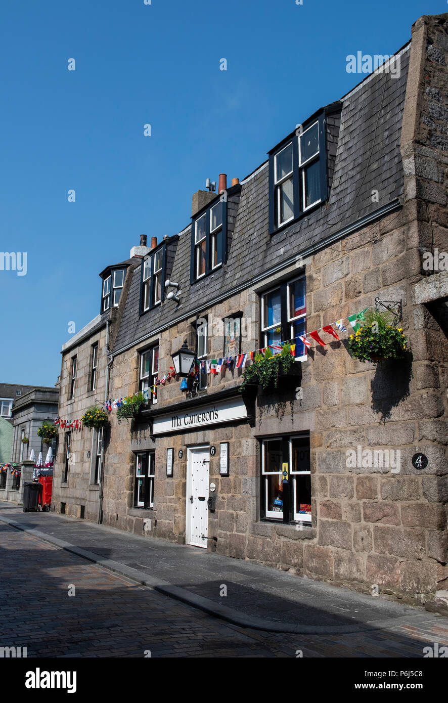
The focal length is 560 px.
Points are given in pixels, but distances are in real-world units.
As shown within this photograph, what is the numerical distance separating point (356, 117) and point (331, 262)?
2962 mm

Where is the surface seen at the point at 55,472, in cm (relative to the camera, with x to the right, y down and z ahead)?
(-770, 553, 2578)

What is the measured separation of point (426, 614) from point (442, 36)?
29.8ft

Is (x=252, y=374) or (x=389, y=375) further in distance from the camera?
(x=252, y=374)

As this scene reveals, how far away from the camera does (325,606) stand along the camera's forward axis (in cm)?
771

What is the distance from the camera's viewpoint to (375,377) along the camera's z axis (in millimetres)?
8758

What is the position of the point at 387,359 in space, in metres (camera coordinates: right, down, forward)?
(2.40, 0.12, 8.31)

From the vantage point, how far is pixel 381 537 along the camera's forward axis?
830 cm

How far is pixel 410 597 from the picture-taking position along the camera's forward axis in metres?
7.70

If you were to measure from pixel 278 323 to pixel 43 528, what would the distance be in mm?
11038

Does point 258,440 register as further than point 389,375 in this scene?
Yes

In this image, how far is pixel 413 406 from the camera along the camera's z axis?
8031mm

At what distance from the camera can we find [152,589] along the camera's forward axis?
8820mm

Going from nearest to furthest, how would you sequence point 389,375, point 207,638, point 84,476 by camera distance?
point 207,638
point 389,375
point 84,476

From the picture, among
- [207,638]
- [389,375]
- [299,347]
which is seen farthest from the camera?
[299,347]

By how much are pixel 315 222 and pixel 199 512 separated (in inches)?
293

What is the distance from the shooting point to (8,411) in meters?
58.5

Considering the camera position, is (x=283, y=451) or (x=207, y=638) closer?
(x=207, y=638)

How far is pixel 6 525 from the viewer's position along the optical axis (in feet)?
62.7

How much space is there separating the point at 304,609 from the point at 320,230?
21.3ft

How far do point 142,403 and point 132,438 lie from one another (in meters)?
1.56

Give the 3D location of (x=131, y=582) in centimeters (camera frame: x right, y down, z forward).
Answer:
(-154, 383, 936)

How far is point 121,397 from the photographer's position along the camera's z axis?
1906cm
